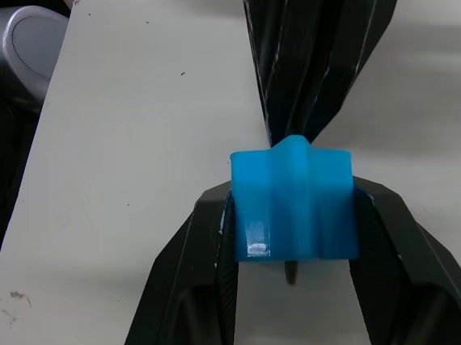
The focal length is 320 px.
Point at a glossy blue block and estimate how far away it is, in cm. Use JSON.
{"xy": [292, 187], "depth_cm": 7.6}
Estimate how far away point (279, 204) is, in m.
0.078
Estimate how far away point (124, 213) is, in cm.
10.5
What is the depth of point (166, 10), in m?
0.130
